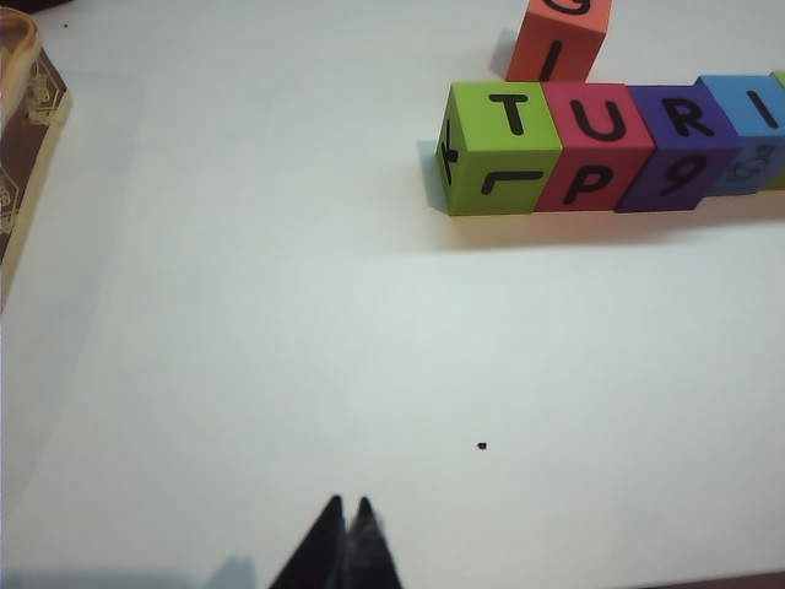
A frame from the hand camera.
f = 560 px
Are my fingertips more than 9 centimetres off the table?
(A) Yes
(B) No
(A)
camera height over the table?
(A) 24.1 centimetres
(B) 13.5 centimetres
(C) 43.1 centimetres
(A)
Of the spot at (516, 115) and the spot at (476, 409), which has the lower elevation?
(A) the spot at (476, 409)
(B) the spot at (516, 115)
(A)
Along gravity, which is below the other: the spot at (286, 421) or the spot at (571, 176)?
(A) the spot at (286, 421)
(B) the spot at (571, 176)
(A)
